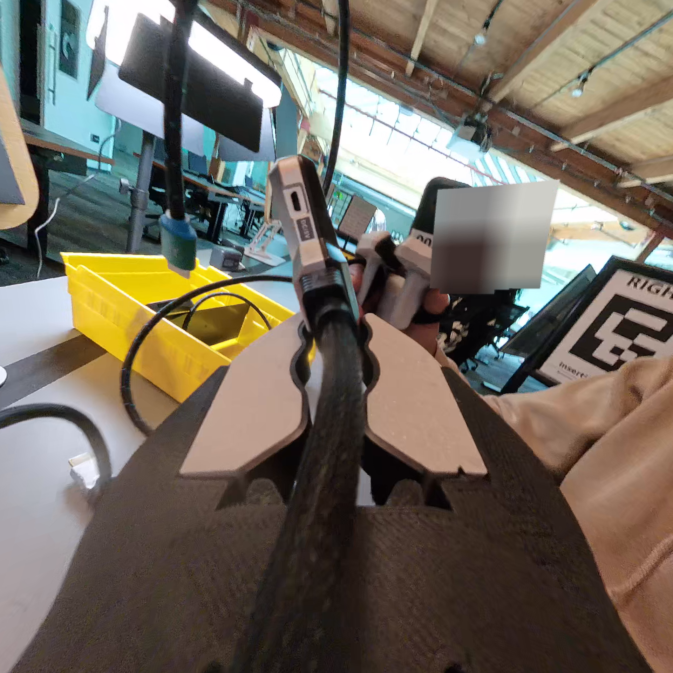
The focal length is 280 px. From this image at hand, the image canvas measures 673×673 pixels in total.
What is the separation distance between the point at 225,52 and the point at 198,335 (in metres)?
0.376

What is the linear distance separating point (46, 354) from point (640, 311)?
3.247 feet

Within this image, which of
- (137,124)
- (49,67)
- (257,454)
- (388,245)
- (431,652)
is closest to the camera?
(431,652)

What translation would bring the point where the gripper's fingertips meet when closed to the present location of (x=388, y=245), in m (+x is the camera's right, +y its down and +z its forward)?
(0.032, -0.047, 0.029)

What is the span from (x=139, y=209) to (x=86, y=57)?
19.402 ft

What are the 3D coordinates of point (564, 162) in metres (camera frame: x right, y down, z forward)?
(3.403, -2.599, 4.208)

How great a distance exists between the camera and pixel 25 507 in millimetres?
208

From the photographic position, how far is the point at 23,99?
3556mm

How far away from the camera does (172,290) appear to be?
1.677ft

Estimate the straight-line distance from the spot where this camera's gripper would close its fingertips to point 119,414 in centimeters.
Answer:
29.8

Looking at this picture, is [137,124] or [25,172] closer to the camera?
[25,172]

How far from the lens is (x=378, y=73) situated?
162.05 inches

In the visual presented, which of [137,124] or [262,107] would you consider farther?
[137,124]

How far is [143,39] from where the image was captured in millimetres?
317

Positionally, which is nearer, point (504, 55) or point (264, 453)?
point (264, 453)

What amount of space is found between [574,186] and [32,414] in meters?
6.134

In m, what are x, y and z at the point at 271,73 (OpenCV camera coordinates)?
(-0.093, -0.375, 0.402)

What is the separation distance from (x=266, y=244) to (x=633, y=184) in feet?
18.635

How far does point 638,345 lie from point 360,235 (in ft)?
7.420

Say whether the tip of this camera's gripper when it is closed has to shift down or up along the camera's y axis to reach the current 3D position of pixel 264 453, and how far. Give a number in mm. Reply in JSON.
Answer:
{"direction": "down", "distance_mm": 37}

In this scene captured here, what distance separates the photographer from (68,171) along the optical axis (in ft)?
4.964

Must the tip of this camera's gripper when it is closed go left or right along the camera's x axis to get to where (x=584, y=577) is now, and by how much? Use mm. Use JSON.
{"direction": "right", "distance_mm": 42}

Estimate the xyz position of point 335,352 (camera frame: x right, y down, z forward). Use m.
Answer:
(0.000, 0.005, 0.085)

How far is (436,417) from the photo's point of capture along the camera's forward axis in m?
0.076

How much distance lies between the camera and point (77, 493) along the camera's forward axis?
22.8cm

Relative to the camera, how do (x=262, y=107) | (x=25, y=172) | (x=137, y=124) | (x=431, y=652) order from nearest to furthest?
(x=431, y=652), (x=25, y=172), (x=262, y=107), (x=137, y=124)

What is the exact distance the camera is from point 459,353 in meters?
1.104
